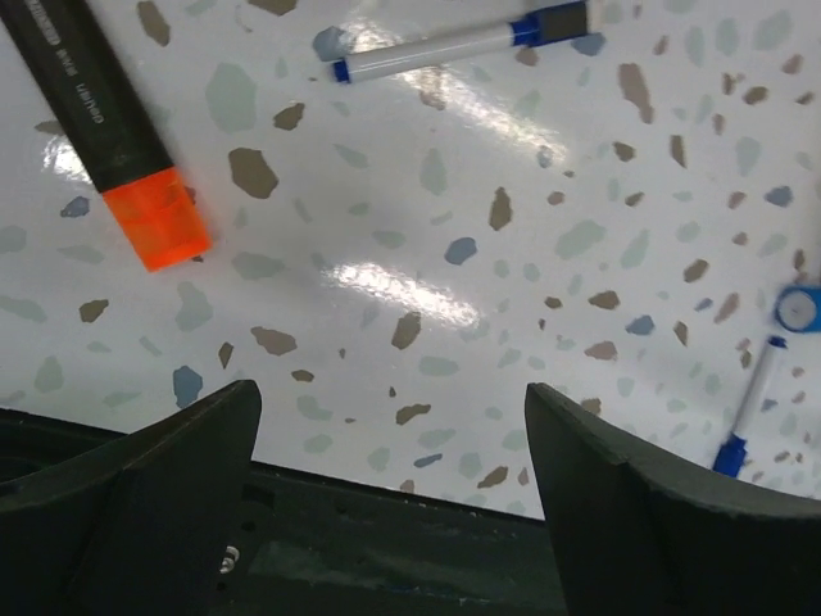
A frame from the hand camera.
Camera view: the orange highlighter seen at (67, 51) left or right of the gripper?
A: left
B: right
A
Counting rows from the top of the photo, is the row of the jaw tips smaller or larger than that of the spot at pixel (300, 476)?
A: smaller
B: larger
A
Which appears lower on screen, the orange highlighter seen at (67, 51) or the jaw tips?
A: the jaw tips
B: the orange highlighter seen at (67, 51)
A
